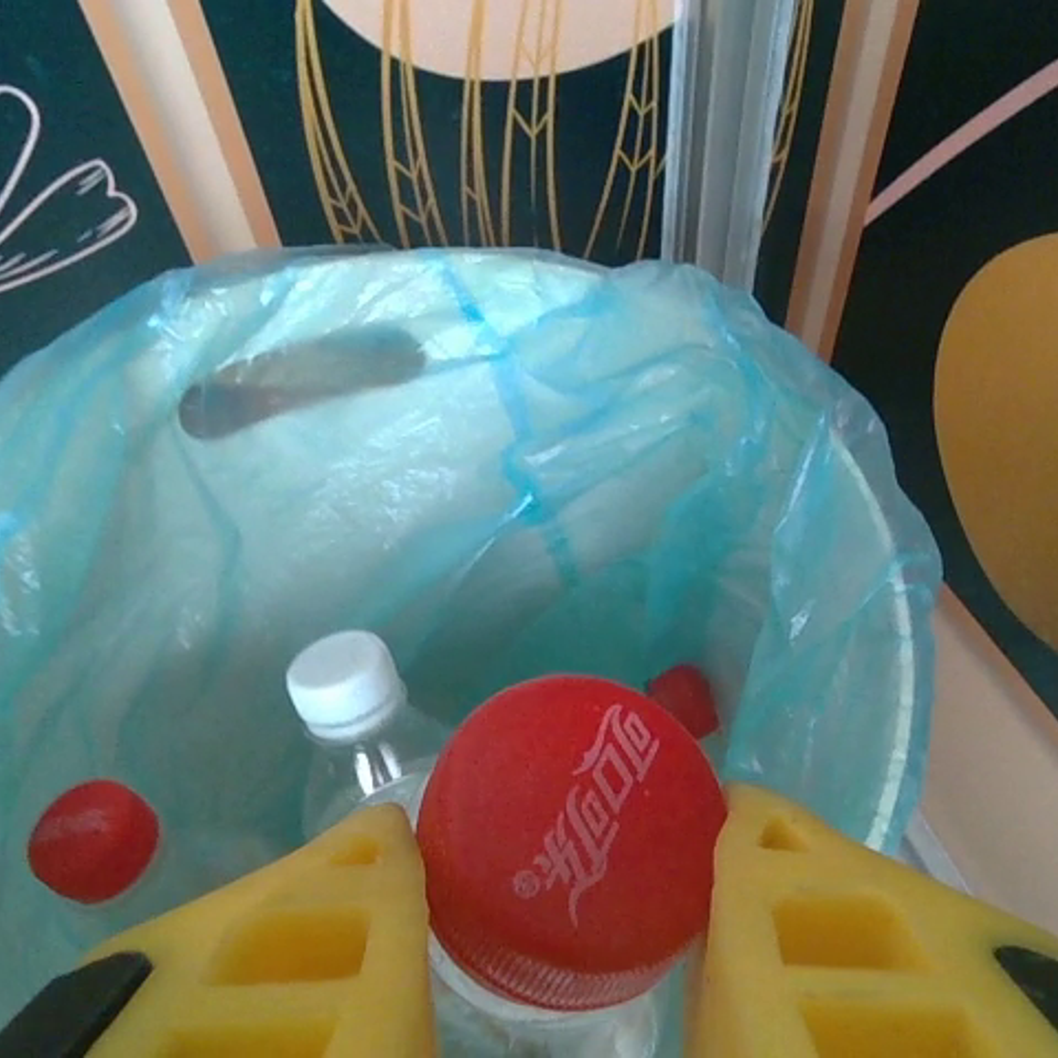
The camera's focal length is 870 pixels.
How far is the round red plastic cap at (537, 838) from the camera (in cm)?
8.0
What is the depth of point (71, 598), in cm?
24.6
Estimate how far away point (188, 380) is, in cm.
26.7
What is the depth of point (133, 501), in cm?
26.3
